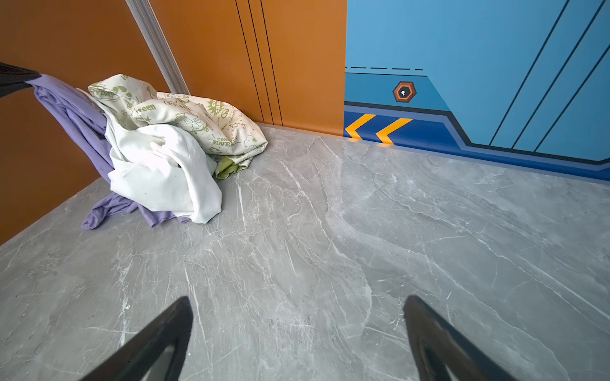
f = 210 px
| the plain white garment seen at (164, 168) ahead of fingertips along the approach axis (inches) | 11 |
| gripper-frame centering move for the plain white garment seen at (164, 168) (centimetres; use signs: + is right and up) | -23, -6 |
